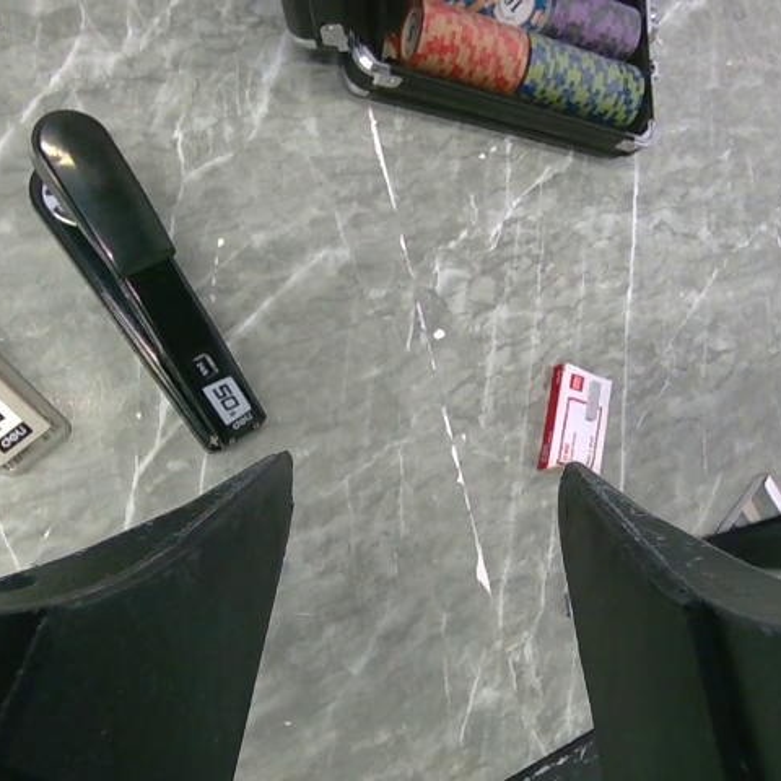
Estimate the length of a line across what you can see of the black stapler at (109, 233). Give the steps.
Physical size: about 14.4 cm
Edges: (39, 120), (238, 439)
Size in the image = sqrt((238 - 39)^2 + (439 - 120)^2) = 376 px
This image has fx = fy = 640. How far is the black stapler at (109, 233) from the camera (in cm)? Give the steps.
Depth = focal length * physical size / size in the image = 640 * 14.4 / 376 = 24.5 cm
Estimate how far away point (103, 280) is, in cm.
28.0
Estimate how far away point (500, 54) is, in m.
0.360
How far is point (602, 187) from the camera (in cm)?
44.2
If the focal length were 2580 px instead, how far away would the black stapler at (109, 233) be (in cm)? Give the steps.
Depth = focal length * physical size / size in the image = 2580 * 14.4 / 376 = 98.8 cm
